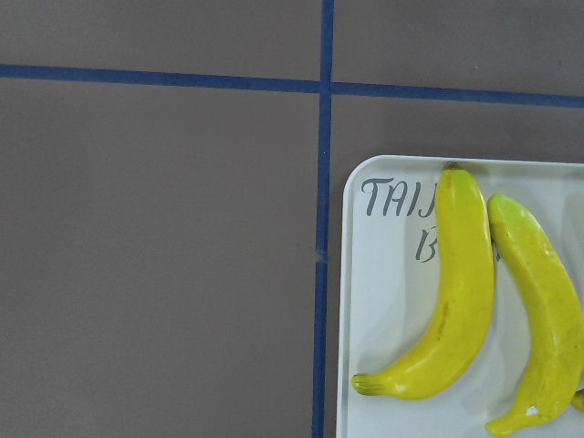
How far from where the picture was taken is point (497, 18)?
1.181 ft

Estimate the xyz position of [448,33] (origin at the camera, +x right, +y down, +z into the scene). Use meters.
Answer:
(0.131, -0.158, 0.355)

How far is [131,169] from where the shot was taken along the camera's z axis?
0.328 m

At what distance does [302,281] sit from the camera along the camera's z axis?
345mm

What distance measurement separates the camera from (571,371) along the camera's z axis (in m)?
0.346

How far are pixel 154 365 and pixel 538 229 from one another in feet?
1.065

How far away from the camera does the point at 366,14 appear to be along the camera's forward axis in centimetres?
34.7

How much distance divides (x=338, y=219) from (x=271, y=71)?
0.428 ft

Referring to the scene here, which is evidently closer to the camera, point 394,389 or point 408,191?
point 394,389

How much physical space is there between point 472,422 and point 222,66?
14.31 inches

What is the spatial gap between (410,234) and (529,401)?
169 mm

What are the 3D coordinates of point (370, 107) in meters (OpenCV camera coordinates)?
(0.064, -0.094, 0.349)

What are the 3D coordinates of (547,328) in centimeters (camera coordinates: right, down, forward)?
(21.0, 8.8, 34.8)

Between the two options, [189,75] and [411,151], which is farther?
[411,151]

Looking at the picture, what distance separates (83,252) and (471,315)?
30.3cm

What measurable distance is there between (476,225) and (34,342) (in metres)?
0.351

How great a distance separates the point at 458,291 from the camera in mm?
331

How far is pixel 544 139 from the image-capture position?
369 millimetres

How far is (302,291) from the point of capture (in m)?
0.345

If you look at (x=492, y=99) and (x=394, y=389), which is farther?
(x=492, y=99)

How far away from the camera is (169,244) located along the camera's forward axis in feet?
1.089
